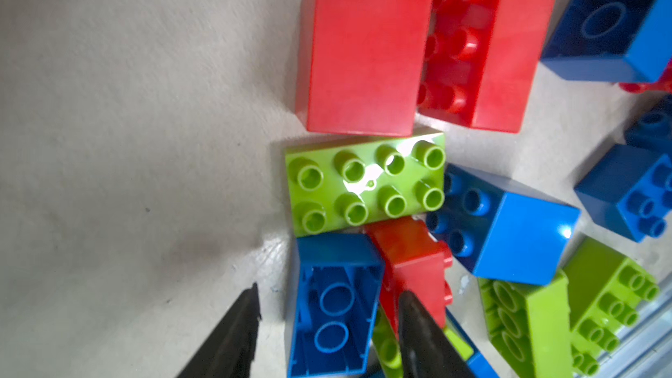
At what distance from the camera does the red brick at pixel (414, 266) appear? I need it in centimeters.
9.7 cm

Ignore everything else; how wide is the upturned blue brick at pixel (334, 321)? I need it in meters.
0.031 m

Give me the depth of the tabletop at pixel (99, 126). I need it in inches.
3.6 in

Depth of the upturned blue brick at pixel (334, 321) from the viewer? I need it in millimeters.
100 mm

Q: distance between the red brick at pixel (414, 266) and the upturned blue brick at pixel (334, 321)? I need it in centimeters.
3.5 cm

